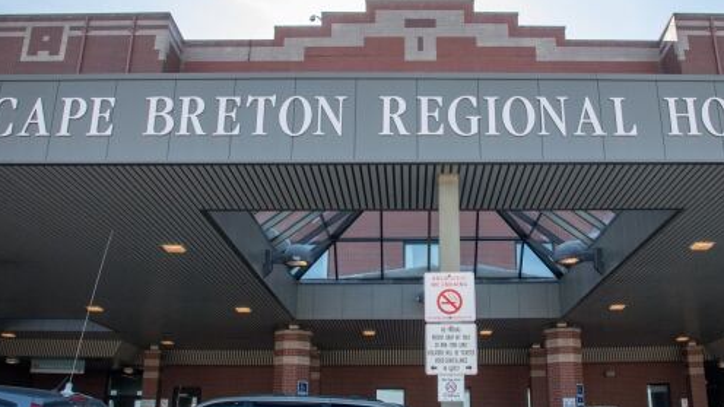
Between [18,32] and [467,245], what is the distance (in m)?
17.6

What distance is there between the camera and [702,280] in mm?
15315

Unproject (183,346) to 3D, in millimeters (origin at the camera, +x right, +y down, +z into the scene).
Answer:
(-6517, 5266, 26189)

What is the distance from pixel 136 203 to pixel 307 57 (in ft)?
54.1

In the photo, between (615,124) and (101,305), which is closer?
(615,124)

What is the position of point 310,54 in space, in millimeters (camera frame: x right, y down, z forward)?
(-1863, -5471, 26325)

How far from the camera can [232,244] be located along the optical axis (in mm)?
12828

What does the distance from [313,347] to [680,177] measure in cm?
1759

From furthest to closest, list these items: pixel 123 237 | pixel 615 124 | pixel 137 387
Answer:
pixel 137 387, pixel 123 237, pixel 615 124

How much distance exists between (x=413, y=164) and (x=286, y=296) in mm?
10273

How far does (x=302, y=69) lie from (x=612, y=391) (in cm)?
1661

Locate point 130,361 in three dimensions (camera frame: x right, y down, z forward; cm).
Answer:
(-834, 574, 2603)

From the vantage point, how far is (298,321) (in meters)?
20.6

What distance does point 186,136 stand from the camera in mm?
9204

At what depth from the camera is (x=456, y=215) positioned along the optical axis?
910 cm

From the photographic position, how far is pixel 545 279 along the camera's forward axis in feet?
64.7

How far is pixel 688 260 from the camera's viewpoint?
1364 cm

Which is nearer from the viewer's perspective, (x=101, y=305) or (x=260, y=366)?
(x=101, y=305)

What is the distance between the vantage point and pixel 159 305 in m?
18.6

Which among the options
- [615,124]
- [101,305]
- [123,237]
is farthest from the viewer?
[101,305]

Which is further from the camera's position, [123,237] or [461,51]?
[461,51]

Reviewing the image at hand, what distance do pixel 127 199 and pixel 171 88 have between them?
206 centimetres

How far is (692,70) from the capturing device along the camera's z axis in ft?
77.4
